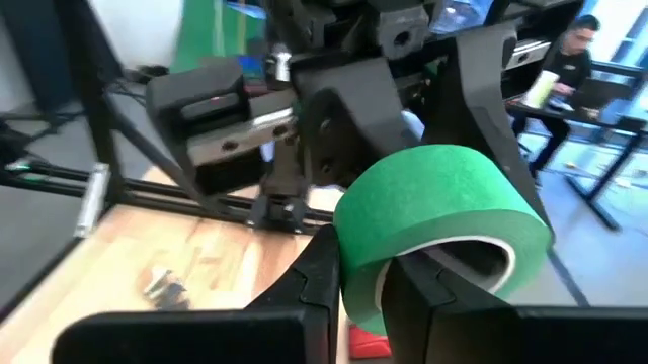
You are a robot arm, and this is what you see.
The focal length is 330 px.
**Question:** Depth of the spot at (x=586, y=189) from the viewer?
[A] 5.6 feet
[B] 10.1 feet
**Answer:** [B] 10.1 feet

**Question:** Depth of the spot at (x=353, y=69) from the viewer?
[A] 0.4 feet
[B] 0.2 feet
**Answer:** [A] 0.4 feet

**Question:** Depth of the spot at (x=32, y=109) from the viewer?
[A] 21.4 feet
[B] 8.6 feet
[C] 13.6 feet
**Answer:** [B] 8.6 feet

**Question:** Depth of the spot at (x=559, y=260) from the viewer?
[A] 4.5 feet
[B] 7.2 feet
**Answer:** [B] 7.2 feet

